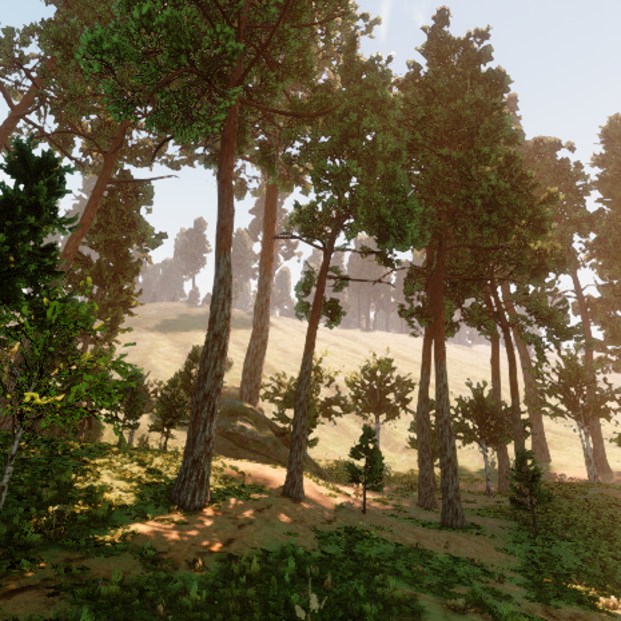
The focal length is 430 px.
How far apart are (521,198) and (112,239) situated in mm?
30361

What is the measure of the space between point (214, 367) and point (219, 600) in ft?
25.4

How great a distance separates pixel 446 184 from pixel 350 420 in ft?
98.6

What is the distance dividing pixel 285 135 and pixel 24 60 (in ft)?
106

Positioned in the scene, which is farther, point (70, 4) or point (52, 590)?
point (70, 4)

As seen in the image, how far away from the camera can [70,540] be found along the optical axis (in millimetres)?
9551

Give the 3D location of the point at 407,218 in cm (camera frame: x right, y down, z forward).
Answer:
(429, -423, 1966)

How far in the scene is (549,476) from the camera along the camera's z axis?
35.7 metres

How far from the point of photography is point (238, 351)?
63765mm

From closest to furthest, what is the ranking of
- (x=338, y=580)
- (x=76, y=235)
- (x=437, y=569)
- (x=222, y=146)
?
(x=338, y=580) → (x=437, y=569) → (x=222, y=146) → (x=76, y=235)

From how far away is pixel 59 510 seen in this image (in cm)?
1076

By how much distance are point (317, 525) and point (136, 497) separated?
6.34 metres

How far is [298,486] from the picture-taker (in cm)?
1817

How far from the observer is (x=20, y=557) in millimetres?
8440

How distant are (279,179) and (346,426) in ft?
86.4

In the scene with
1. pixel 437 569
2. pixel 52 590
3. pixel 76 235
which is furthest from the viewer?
pixel 76 235

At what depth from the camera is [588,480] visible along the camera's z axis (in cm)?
3454

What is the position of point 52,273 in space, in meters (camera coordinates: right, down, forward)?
(-10.42, -1.51, 16.10)

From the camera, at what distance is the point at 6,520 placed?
988 centimetres

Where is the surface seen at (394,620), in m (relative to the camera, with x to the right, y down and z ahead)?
(1.54, 5.93, 8.95)

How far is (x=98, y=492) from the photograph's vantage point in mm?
11978

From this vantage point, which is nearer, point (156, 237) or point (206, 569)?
point (206, 569)

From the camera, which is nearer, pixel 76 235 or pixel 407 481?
pixel 76 235
